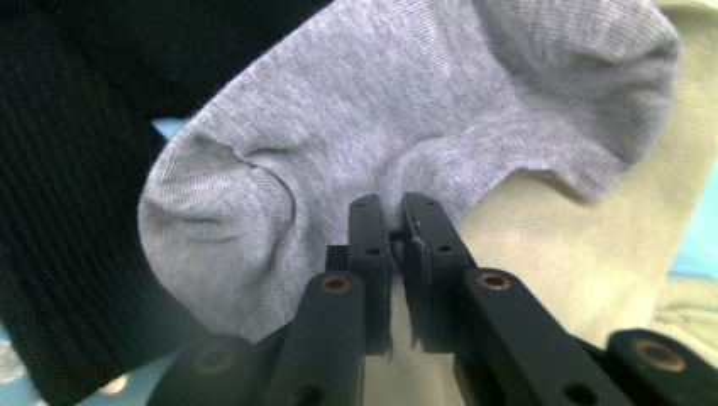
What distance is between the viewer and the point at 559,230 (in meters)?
0.093

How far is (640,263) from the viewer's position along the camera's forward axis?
0.106 m

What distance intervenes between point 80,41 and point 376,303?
0.118 m

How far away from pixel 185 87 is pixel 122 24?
1.02 inches

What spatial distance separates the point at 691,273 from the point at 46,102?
0.663ft

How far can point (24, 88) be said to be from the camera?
9.9cm

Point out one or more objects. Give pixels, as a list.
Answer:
- grey sock (407,127)

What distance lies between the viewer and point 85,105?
0.106 m

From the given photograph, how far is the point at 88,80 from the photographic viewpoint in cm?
10.8

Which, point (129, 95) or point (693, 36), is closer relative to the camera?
point (693, 36)

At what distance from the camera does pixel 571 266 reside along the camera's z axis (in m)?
0.108

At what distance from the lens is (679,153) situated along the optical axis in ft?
0.298

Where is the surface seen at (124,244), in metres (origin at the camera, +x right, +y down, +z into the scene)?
(-0.063, 0.011, 0.099)

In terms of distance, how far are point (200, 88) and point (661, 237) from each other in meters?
0.145

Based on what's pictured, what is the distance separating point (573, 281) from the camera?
0.105 m

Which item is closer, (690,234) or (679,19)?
(679,19)

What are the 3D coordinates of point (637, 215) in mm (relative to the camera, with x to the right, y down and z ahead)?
(79, 4, 103)
